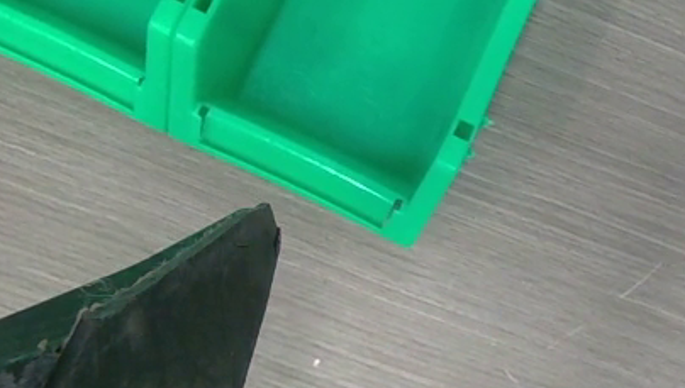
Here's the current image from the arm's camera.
Of the pair the point at (568, 278) and the point at (134, 343), the one farther out is the point at (568, 278).
The point at (290, 166) is at a depth of 332 mm.
The point at (662, 354) has a depth from the camera of 354 mm.
The point at (495, 378) lies at roughly 364 mm from the camera.
Straight-line distance, the point at (290, 166) to the point at (568, 278): 148 mm.
The distance from the camera to the point at (507, 358) is 363 mm.
The image puts the point at (38, 204) at a depth of 387 mm.
